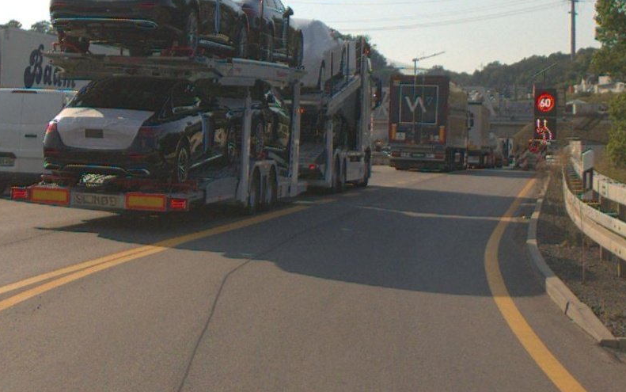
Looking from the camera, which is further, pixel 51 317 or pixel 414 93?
pixel 414 93

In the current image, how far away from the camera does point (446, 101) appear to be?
56251 millimetres

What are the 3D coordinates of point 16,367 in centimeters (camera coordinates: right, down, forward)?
(-176, 98, 755)

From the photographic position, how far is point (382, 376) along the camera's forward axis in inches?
308

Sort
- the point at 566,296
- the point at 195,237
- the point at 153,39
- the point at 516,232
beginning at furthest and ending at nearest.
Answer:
1. the point at 516,232
2. the point at 153,39
3. the point at 195,237
4. the point at 566,296

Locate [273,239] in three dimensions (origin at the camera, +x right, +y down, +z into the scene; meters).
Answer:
(-0.52, 0.53, 16.62)

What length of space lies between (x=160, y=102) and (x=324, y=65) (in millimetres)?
12459

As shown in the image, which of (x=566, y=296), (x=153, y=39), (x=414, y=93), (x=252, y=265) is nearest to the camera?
(x=566, y=296)

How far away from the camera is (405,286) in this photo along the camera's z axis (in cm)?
1229

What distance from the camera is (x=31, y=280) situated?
37.2ft

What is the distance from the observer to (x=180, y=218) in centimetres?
1945

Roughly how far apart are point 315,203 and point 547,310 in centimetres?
1416

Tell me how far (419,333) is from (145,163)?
382 inches

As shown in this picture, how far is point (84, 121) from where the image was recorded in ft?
55.0

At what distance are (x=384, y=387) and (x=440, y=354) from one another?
1.23 meters

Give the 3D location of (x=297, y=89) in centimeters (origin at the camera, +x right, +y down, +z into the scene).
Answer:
(-29, -192, 2432)

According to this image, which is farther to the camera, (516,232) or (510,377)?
(516,232)

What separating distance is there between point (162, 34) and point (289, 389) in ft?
35.4

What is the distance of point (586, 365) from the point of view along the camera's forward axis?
8.47 m

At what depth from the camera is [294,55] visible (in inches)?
1012

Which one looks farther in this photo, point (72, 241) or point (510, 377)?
point (72, 241)

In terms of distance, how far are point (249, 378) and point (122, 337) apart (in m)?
1.52

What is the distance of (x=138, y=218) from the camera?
18898 millimetres
